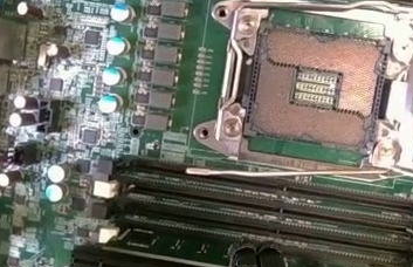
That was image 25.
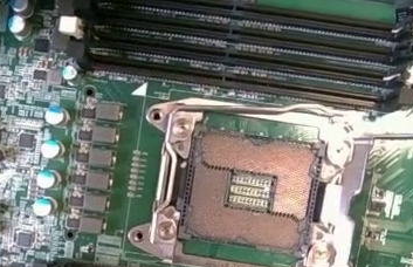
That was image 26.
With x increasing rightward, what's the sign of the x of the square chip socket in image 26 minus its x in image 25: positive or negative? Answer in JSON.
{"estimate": "negative"}
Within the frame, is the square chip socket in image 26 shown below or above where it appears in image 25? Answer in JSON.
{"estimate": "below"}
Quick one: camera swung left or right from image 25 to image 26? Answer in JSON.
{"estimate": "right"}
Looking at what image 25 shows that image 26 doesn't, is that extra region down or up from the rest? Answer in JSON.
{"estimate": "down"}
